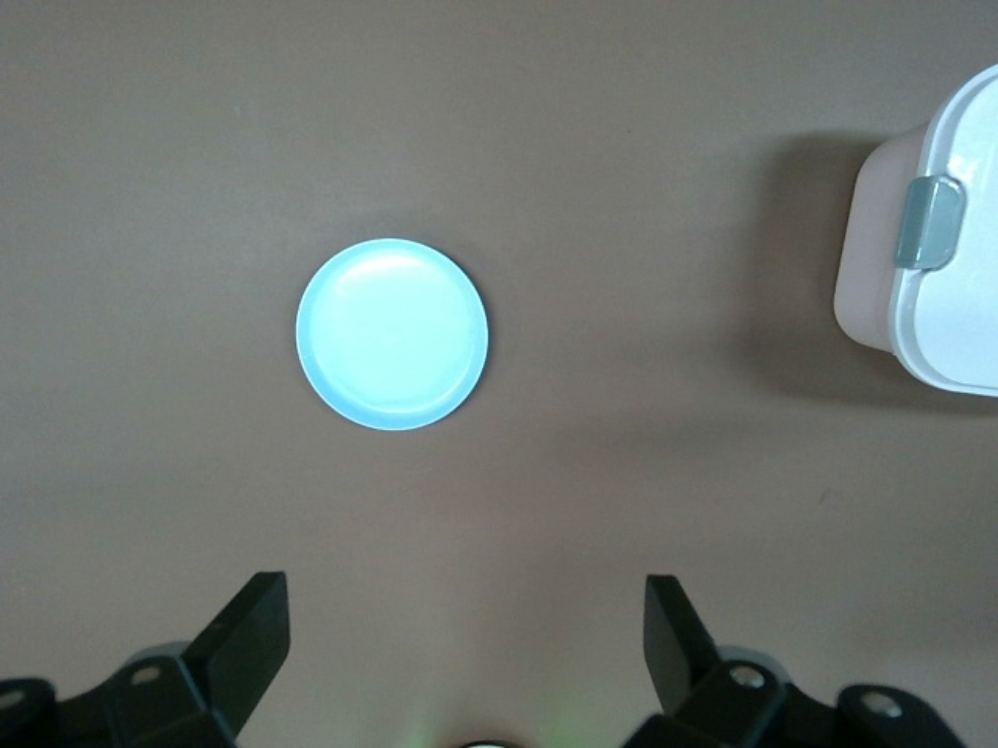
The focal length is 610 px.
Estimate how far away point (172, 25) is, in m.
0.55
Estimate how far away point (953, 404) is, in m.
0.61
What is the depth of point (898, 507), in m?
0.63
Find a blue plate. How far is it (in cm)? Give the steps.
Location: (393, 328)
Edge pixels: (297, 334), (487, 334)
Apparent span = 487 - 297 = 190 px
Actual span ~ 18.6 cm
Distance from the camera = focal length * actual span / apparent span = 610 * 18.6 / 190 = 59.7 cm
